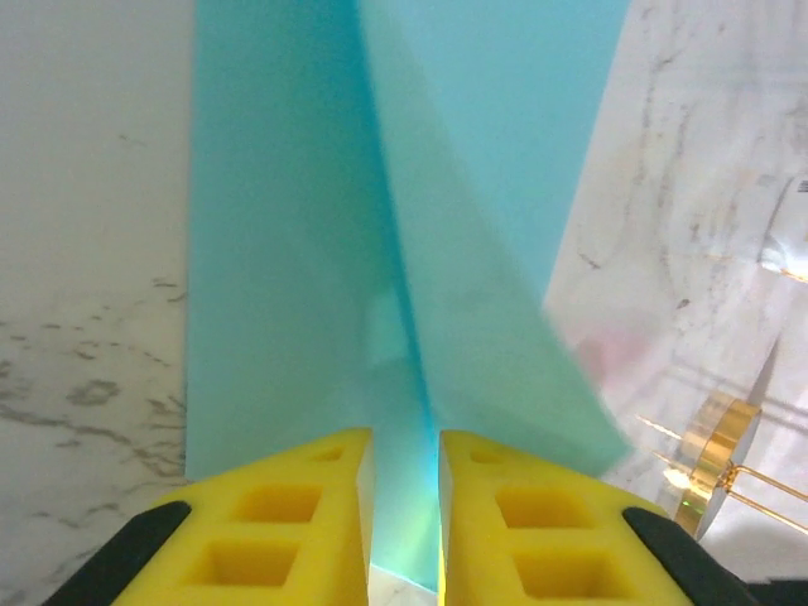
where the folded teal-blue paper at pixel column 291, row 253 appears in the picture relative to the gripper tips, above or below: above
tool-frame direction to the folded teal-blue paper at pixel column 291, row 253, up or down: up
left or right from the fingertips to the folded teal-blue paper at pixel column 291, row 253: left
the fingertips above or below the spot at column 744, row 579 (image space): above
